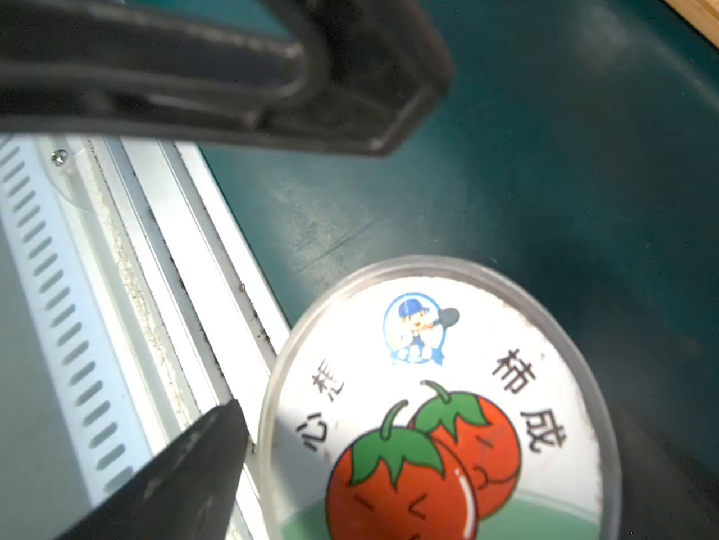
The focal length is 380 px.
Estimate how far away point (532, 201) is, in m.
0.177
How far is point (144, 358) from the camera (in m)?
0.200
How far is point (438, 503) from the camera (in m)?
0.082
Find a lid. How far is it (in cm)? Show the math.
Pixel: (440, 457)
Endpoints: (263, 414), (607, 414)
Apparent size = 607 - 263 = 344 px
Real size: about 8.1 cm
Distance = focal length * real size / apparent size = 380 * 8.1 / 344 = 8.9 cm
